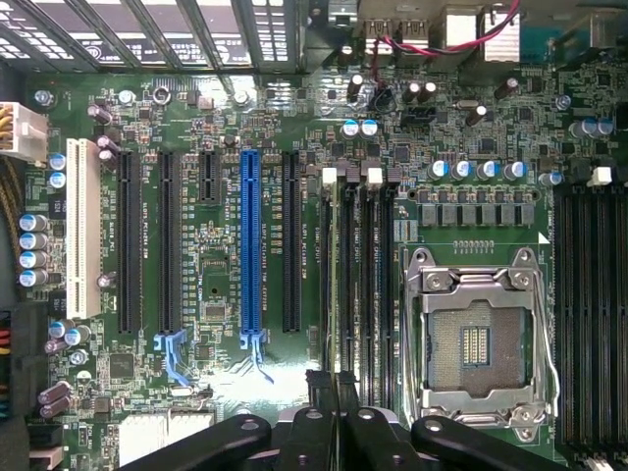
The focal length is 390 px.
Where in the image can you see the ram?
(334, 281)

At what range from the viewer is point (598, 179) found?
18.7 cm

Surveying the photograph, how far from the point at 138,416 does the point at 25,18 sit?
7.21 inches

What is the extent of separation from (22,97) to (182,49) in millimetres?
90

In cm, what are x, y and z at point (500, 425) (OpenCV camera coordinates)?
(9.7, 9.6, 19.8)

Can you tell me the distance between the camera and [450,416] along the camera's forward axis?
0.648 ft

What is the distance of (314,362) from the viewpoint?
0.199 m

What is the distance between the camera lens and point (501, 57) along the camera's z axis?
0.573 feet

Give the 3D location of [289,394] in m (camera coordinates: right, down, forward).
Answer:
(-0.012, 0.080, 0.198)

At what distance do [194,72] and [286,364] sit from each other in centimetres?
15.8

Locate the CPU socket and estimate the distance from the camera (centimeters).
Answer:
(476,344), 20.0 centimeters

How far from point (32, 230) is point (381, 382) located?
0.625 feet

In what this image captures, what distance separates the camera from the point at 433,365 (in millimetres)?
199

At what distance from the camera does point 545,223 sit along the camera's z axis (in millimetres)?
204

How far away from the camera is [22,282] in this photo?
18.5 cm

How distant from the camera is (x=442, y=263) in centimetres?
20.2
